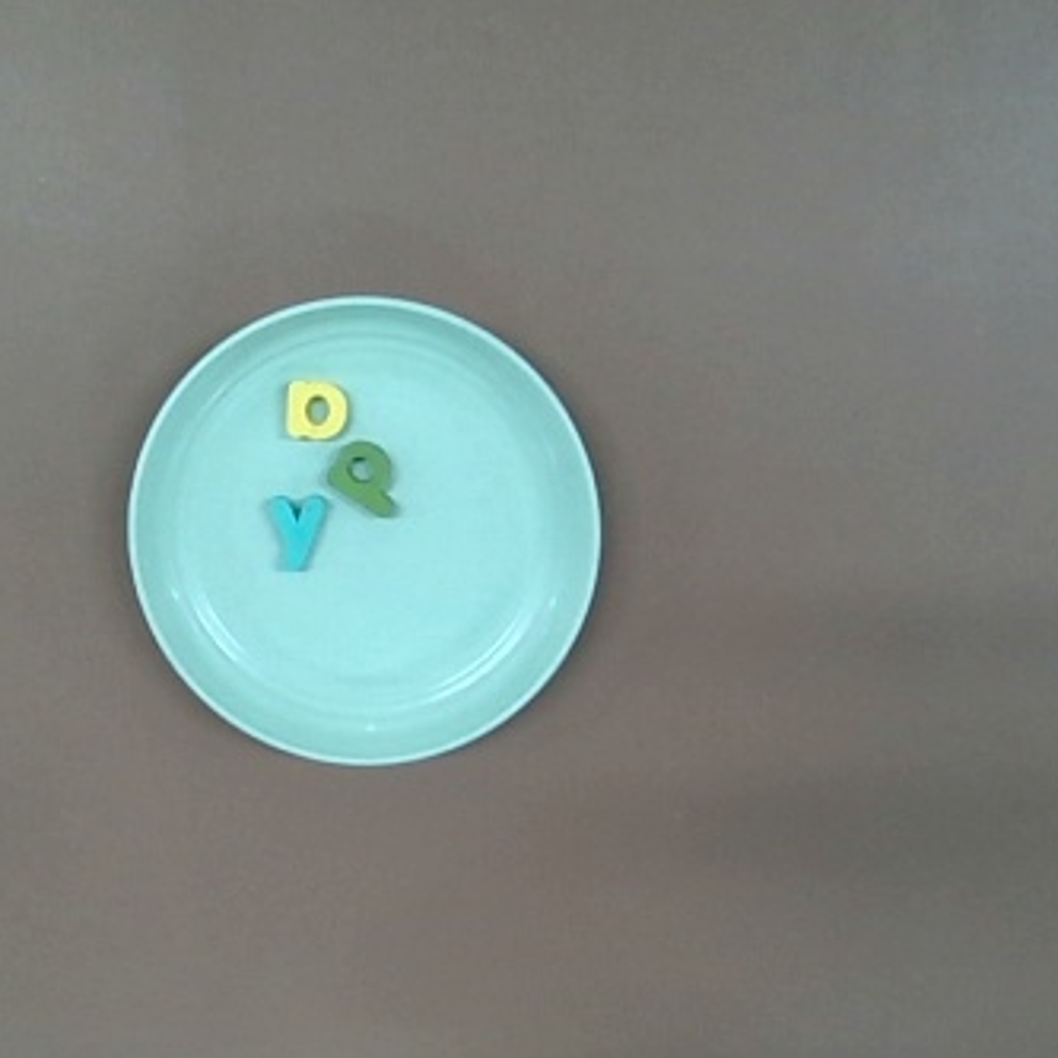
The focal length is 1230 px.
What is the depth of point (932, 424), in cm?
52.7
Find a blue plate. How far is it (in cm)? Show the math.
Pixel: (351, 637)
Edge pixels: (128, 532), (598, 532)
Size in pixels = 598 - 128 = 470 px
True size ~ 19.9 cm
Depth = focal length * true size / size in pixels = 1230 * 19.9 / 470 = 52.1 cm
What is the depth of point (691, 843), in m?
0.583
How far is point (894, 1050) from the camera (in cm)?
61.3
